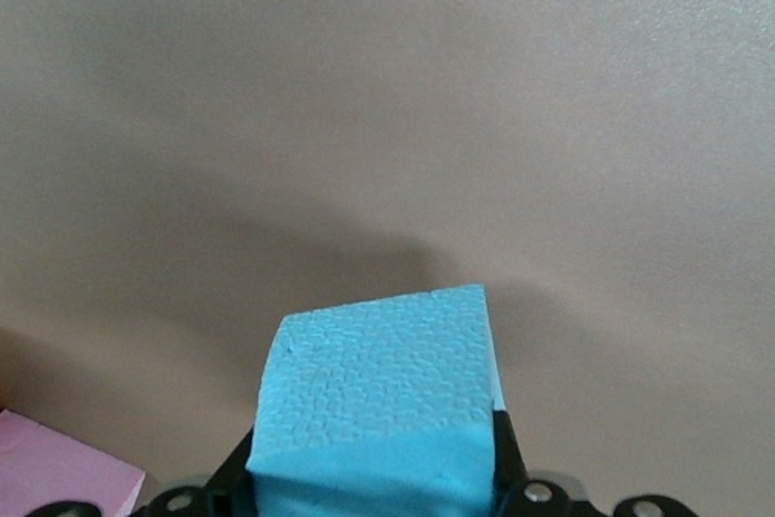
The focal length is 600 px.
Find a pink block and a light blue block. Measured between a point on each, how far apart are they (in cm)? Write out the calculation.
Pink block: at (19, 465), depth ≈ 22.7 cm
Light blue block: at (373, 460), depth ≈ 11.6 cm
Gap across the image ≈ 15.3 cm
Depth gap = 22.7 - 11.6 = 11.1 cm
Straight-line distance = √(gap across the image² + depth gap²) = √(15.3² + 11.1²) = 18.9 cm
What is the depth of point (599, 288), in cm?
20.0
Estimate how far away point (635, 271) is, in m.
0.196
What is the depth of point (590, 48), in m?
0.174
